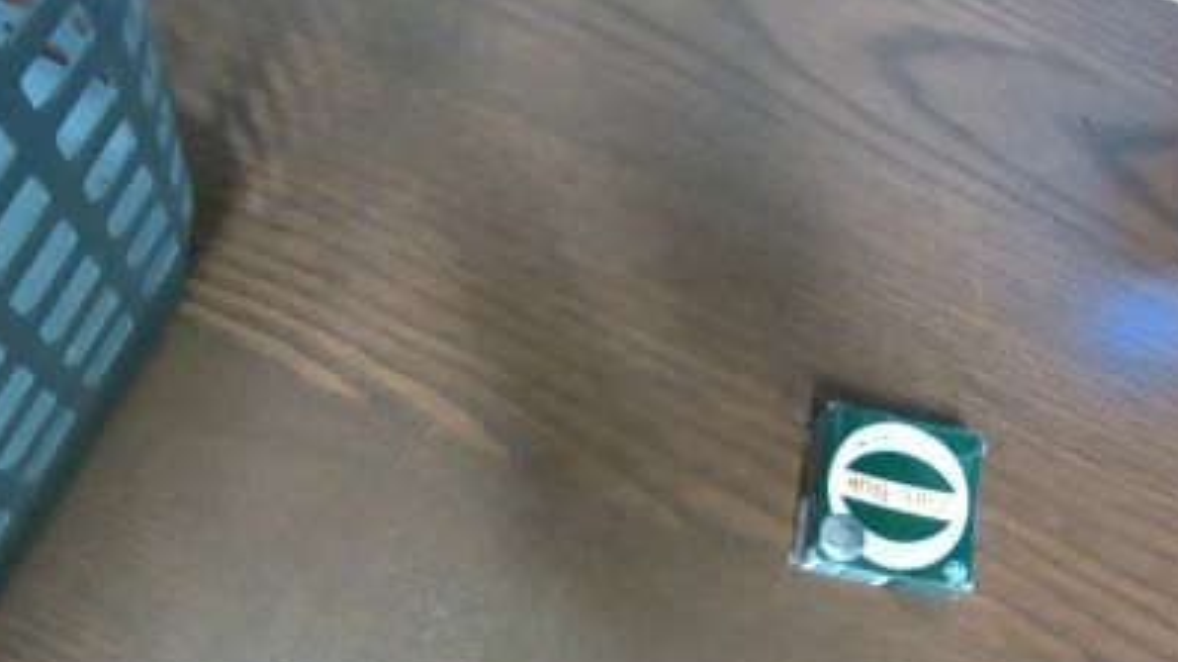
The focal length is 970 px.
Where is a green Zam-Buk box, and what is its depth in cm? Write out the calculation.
Pixel: (891, 467)
Edges: (802, 486), (973, 509)
Apparent size = sqrt((973 - 802)^2 + (509 - 486)^2) = 173 px
Real size: about 6.5 cm
Depth = focal length * real size / apparent size = 970 * 6.5 / 173 = 36.4 cm
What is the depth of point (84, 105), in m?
0.239
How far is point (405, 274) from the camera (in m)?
0.396
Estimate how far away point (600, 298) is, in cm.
40.3
